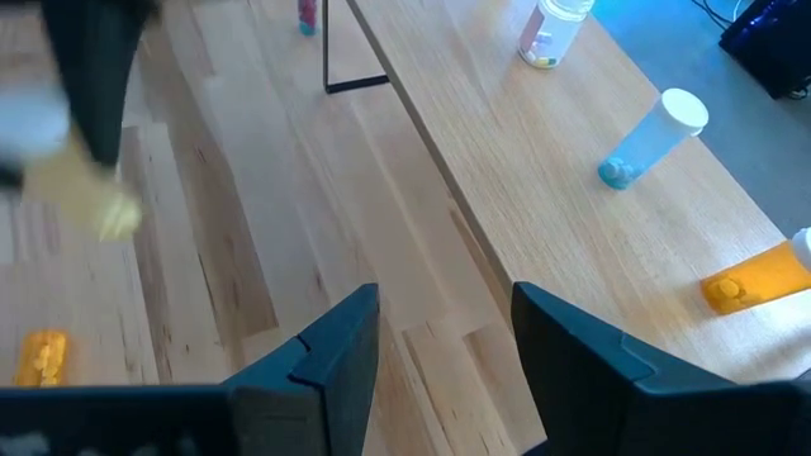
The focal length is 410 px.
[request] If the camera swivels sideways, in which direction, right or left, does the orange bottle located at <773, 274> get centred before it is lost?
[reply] Right.
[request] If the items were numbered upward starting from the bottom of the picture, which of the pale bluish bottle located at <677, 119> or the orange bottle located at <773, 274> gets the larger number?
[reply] The pale bluish bottle.
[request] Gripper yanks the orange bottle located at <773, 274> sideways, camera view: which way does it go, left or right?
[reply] Left.
